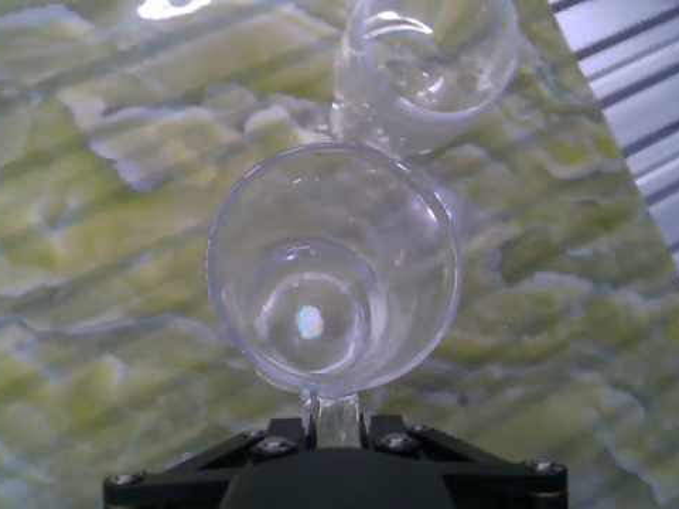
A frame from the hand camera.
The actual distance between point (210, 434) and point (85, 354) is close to 0.088 meters.
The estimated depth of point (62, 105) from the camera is 0.396 meters.
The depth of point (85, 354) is 0.385 meters.
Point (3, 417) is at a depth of 0.374 meters.
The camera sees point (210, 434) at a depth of 0.391 meters.
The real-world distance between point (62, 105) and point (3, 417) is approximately 0.189 meters.
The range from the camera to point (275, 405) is 0.402 meters.
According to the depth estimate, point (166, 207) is 0.401 meters from the camera.
